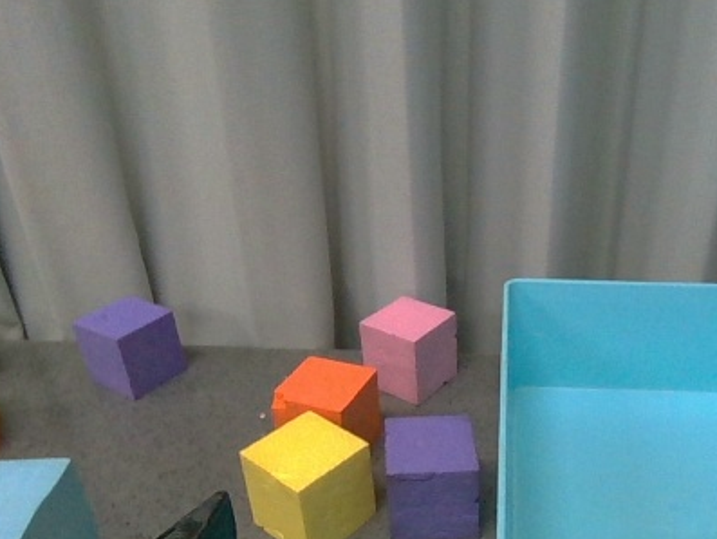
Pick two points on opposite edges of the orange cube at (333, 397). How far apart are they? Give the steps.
Physical size ≈ 7.6 cm
Edge pixels: (277, 387), (378, 406)
Size in pixels = √((378 − 277)² + (406 − 387)²) = 103 px
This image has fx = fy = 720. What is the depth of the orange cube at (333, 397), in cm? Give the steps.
Distance from the camera = focal length × physical size ÷ size in pixels = 720 × 7.6 ÷ 103 = 53.1 cm
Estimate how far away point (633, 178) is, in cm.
67.0
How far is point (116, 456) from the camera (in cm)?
55.7
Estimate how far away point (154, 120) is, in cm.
63.1
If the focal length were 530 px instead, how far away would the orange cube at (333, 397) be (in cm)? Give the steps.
Distance from the camera = focal length × physical size ÷ size in pixels = 530 × 7.6 ÷ 103 = 39.1 cm
